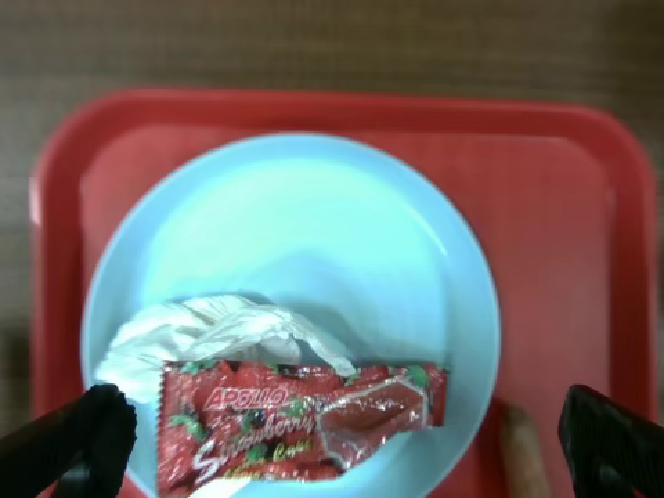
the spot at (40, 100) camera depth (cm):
21
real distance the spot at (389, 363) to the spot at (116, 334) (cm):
13
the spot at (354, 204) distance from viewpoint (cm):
21
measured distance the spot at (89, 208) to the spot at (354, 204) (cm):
12
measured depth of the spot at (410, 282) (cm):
22
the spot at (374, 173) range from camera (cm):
21
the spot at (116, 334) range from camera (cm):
20
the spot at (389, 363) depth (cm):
22
